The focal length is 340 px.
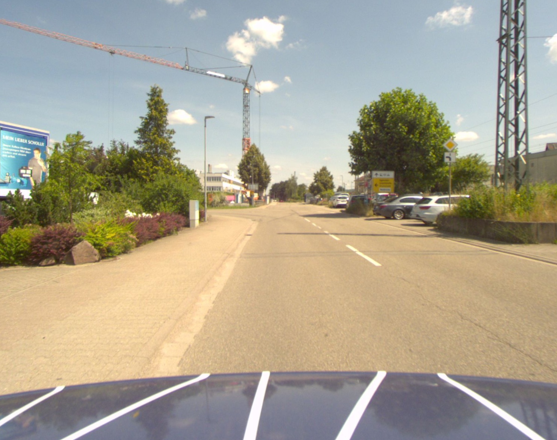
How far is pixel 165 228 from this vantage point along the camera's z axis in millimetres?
13187

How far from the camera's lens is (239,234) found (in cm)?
1511

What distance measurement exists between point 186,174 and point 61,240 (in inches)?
642

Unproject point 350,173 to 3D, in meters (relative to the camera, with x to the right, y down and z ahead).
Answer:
(5.33, -3.55, 25.73)

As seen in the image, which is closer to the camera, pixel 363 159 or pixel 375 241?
pixel 375 241

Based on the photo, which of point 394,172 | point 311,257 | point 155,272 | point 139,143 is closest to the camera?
point 155,272

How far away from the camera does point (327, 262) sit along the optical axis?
28.3 feet

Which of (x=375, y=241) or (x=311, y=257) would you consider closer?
(x=311, y=257)

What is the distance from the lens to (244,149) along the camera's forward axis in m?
74.7

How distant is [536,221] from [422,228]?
6409 millimetres

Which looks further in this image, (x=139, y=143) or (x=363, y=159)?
(x=363, y=159)

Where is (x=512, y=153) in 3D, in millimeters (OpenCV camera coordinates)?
(8070, -2319, 12033)

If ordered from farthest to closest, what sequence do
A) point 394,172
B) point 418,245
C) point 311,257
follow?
point 394,172 → point 418,245 → point 311,257

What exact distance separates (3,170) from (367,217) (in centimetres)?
2271

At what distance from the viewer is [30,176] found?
837 inches

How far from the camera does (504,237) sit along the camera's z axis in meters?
10.1

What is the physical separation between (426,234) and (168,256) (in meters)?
10.0

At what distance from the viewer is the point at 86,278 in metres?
7.14

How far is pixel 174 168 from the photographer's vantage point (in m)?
21.7

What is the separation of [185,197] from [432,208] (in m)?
11.9

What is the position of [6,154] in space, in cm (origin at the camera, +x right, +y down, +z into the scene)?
(-1627, -393, 1968)

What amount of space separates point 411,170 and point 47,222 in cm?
2134

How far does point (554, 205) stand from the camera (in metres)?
11.0
